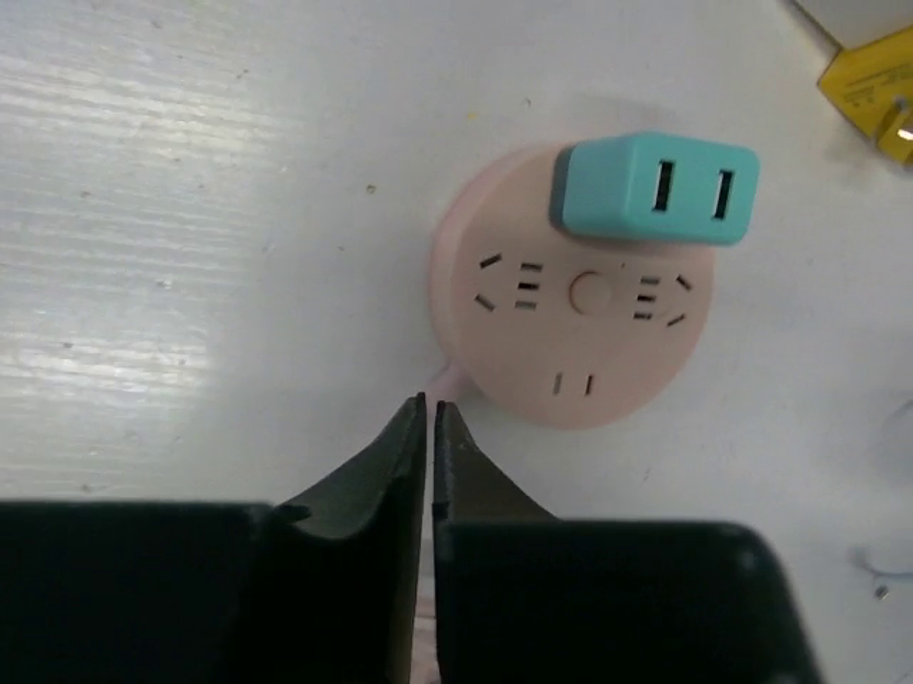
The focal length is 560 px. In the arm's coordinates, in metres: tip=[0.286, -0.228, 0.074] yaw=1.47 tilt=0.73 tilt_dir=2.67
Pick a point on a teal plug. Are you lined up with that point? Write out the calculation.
Teal plug: pixel (642, 185)
Going straight down, the gripper lands at: (389, 360)
Offset right in the image ≈ 0.049 m
Offset up in the image ≈ 0.058 m
Image right, in the arm's axes = (cos(yaw), sin(yaw)) = (cos(1.47), sin(1.47)) = (0.101, 0.995)
Image up, in the arm's axes = (-sin(yaw), cos(yaw)) = (-0.995, 0.101)
Move = offset right × image right + offset up × image up = 0.049 × (0.101, 0.995) + 0.058 × (-0.995, 0.101) = (-0.053, 0.055) m
New position = tip + move = (0.286, -0.228) + (-0.053, 0.055) = (0.233, -0.173) m
Distance to move = √((-0.053)² + 0.055²) = 0.076 m
Lined up (within 0.02 m)? 0.076 ≥ 0.02, so no
